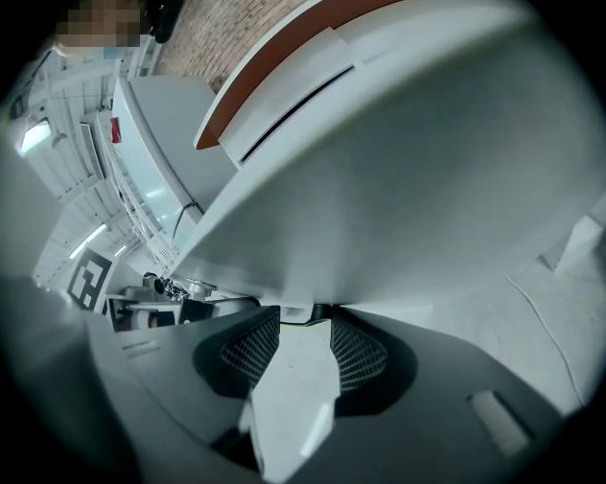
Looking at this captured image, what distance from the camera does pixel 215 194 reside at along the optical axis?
52.5 centimetres

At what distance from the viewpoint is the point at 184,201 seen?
41.8 centimetres

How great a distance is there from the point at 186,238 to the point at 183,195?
231mm

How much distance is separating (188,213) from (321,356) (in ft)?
2.270

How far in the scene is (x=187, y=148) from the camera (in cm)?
44.1

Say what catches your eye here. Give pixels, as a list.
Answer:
- panel (401,188)

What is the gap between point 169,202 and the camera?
0.440 metres

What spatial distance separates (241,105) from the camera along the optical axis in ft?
0.666

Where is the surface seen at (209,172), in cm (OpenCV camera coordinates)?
(-38.9, -28.9, 51.4)

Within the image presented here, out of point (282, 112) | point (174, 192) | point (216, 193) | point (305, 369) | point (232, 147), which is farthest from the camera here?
point (216, 193)

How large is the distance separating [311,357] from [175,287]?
310.4 centimetres

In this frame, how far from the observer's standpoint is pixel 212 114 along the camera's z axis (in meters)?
0.178

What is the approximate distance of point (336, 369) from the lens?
399mm

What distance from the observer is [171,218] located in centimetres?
51.2

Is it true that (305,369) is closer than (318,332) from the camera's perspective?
Yes

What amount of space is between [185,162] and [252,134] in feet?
1.383

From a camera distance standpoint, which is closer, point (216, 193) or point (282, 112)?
point (282, 112)

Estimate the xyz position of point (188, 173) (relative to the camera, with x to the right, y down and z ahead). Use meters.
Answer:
(-0.437, -0.256, 0.444)
